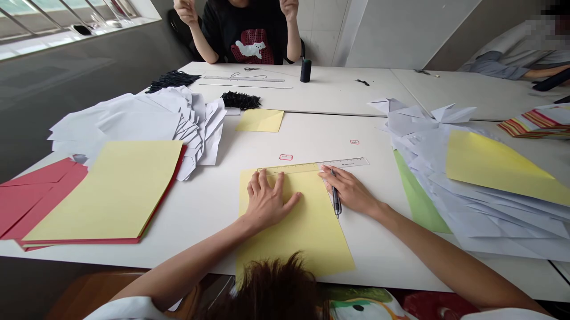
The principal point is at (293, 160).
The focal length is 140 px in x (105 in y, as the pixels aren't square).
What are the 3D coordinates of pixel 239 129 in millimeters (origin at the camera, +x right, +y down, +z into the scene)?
(-184, -138, 475)

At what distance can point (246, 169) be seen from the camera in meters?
0.379

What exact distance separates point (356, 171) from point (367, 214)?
147 millimetres

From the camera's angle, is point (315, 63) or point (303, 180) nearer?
point (303, 180)

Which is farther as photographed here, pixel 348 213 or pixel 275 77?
pixel 275 77

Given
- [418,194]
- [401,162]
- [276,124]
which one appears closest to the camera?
[418,194]

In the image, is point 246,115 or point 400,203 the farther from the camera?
point 246,115

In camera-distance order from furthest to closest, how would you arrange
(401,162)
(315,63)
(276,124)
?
(315,63) > (276,124) > (401,162)

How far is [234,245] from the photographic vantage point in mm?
243

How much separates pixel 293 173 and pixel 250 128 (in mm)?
264

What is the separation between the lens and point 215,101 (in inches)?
17.79

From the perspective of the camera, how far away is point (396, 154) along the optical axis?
422 mm

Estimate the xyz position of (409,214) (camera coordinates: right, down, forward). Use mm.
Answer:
(261, 165, 319)

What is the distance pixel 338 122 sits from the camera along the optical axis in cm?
51.9

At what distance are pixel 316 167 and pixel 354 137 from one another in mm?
209

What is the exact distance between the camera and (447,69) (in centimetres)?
150.5

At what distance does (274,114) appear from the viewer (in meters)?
0.527

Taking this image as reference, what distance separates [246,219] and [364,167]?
339 millimetres

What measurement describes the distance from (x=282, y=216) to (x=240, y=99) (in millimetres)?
566

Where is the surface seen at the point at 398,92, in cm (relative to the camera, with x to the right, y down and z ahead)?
(46.7, -40.0, 62.7)

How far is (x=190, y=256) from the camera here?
0.226 meters

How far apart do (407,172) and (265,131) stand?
1.480ft

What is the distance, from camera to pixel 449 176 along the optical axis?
35.9 centimetres
